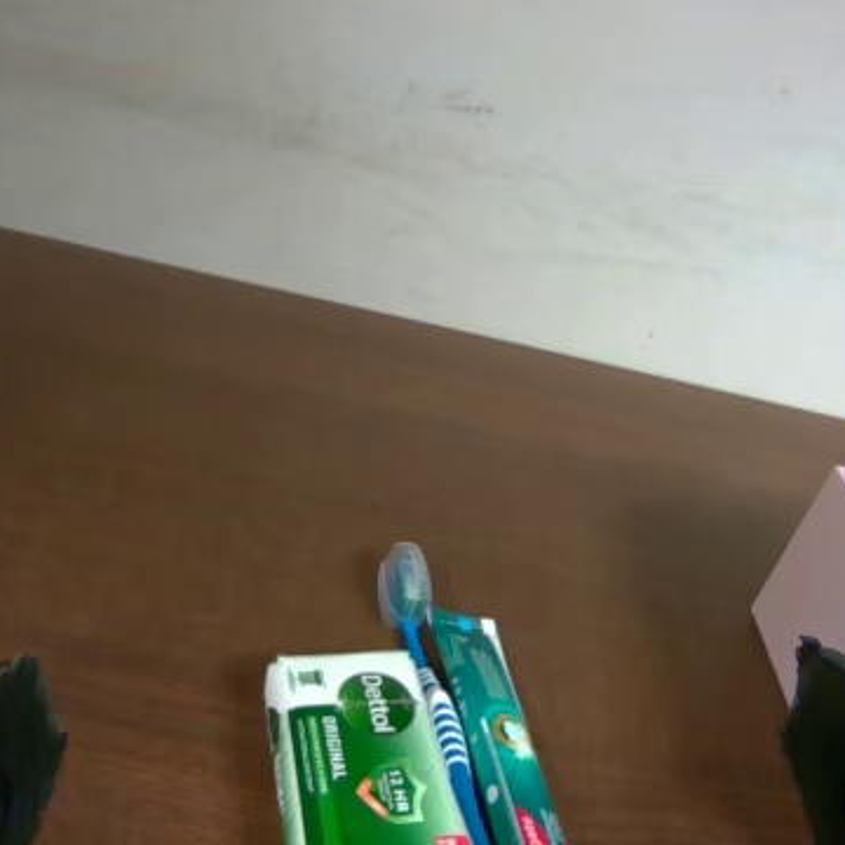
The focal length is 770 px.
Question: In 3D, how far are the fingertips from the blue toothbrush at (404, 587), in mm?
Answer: Approximately 238 mm.

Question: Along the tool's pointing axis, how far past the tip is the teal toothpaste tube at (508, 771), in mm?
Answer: Approximately 113 mm.

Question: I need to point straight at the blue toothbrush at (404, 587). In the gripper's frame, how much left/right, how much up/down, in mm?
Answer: Left: 10 mm; down: 136 mm.

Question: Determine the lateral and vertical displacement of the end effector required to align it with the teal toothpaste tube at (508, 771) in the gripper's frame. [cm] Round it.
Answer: Right: 3 cm; down: 15 cm.

